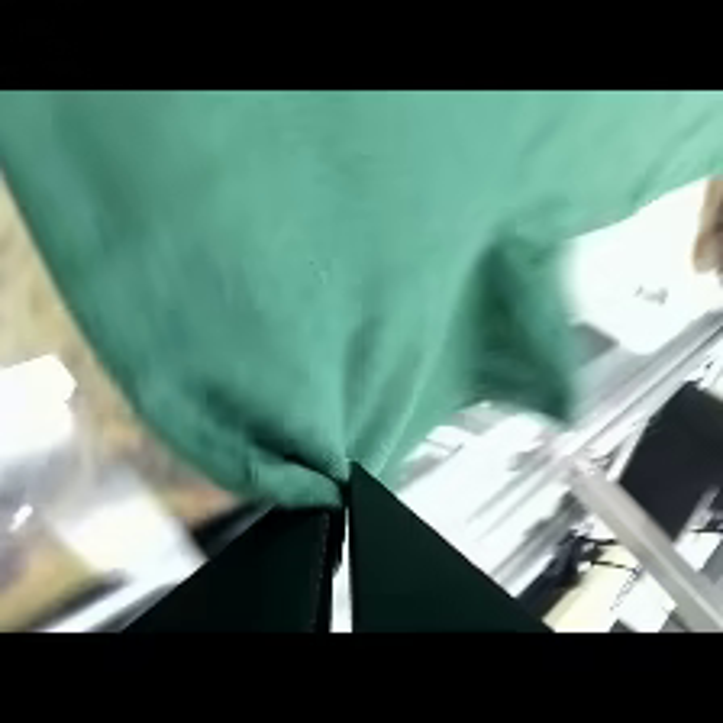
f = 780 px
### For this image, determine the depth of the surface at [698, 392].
66.9 centimetres.

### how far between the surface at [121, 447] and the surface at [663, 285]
44.9 centimetres.

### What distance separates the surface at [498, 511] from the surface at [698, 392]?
26.9 centimetres.

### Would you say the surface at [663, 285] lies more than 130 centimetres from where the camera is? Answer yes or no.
No.

